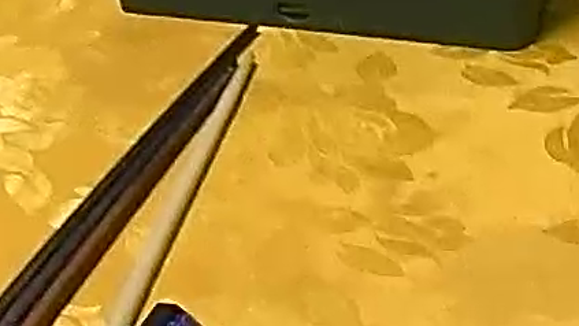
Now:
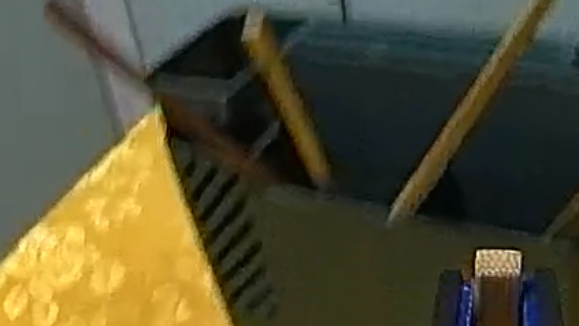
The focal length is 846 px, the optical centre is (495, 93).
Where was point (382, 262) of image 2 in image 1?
out of view
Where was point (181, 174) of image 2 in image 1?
out of view
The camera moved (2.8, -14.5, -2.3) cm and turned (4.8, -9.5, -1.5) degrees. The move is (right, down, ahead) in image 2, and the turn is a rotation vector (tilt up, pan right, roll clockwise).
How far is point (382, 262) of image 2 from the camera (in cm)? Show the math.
In image 1: out of view, so can't triangulate
Depth: about 35.5 cm
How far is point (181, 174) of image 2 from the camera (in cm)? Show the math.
In image 1: out of view, so can't triangulate
Depth: about 38.7 cm
